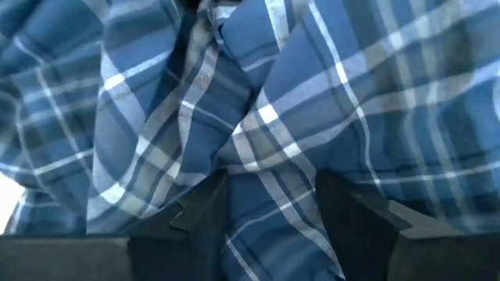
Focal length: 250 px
Q: my fingertips and the plaid shirt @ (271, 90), less than 90 millimeters apart? Reply YES or NO.
A: YES.
